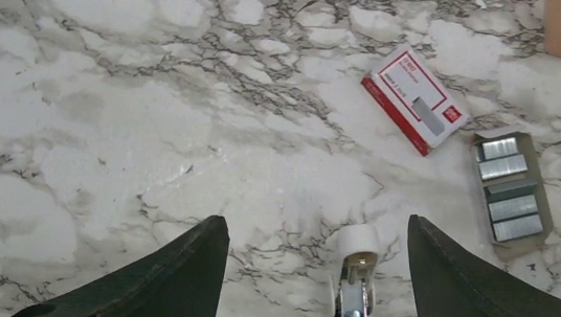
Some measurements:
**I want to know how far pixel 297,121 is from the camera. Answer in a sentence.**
Pixel 297,121 lies at roughly 30.9 cm from the camera.

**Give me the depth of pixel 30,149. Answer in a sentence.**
In this image, the depth of pixel 30,149 is roughly 30.7 cm.

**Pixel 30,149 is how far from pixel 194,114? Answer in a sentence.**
Measured in 3D, the distance from pixel 194,114 to pixel 30,149 is 10.3 cm.

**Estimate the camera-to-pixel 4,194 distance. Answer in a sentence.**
The estimated depth of pixel 4,194 from the camera is 30.3 cm.

